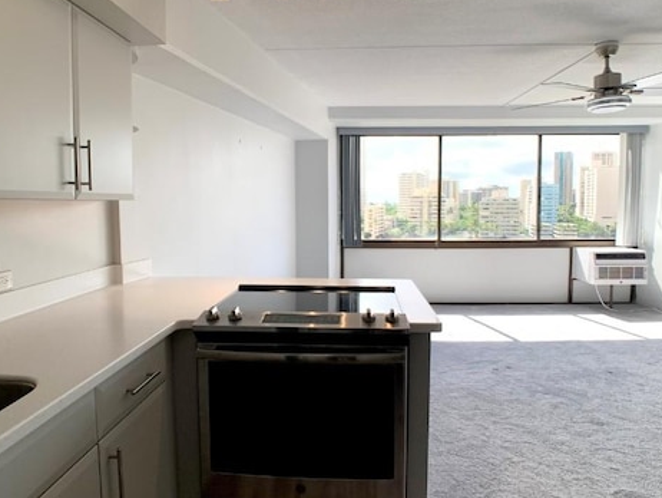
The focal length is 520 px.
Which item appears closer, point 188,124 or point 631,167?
point 188,124

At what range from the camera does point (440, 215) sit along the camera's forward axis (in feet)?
22.5

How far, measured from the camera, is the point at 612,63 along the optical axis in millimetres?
3925

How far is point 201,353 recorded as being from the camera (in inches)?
74.3

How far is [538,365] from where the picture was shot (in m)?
4.28

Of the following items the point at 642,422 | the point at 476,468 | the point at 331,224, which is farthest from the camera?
the point at 331,224

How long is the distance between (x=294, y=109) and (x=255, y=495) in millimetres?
3133

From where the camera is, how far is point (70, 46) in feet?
5.44

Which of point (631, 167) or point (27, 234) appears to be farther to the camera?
point (631, 167)

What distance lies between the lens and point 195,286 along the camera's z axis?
2531 millimetres

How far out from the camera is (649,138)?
21.0 feet

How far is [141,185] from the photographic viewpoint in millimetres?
2655

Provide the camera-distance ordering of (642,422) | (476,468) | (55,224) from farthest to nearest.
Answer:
(642,422)
(476,468)
(55,224)

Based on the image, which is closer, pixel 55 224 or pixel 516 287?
pixel 55 224

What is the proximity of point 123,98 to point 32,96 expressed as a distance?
58 centimetres

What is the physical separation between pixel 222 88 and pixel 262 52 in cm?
63

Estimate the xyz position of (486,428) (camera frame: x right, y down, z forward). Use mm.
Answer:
(931, 1073, 3126)

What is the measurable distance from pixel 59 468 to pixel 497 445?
239cm

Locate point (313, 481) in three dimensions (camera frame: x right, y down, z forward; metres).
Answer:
(-0.07, 0.86, 1.92)

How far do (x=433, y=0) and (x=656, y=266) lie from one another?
207 inches

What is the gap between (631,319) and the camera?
19.2 ft

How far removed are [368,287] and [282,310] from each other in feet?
1.97

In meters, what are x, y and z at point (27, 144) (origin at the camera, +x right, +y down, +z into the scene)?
(-0.85, -0.29, 1.45)
